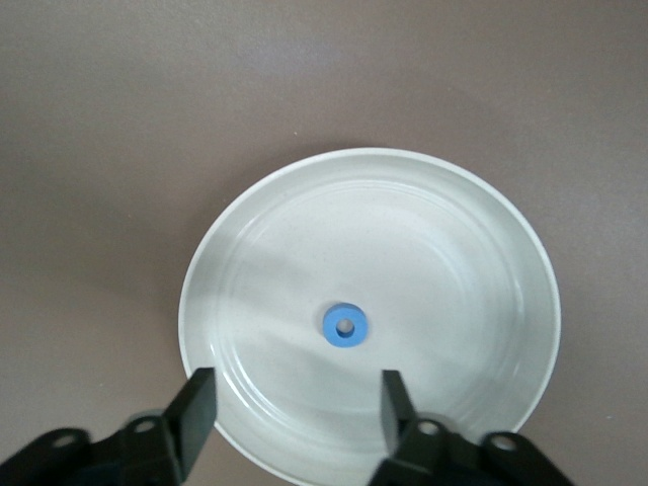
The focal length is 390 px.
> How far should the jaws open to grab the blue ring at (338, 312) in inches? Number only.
1.0
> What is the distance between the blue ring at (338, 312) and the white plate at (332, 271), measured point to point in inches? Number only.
0.9
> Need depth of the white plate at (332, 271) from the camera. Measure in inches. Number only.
8.5
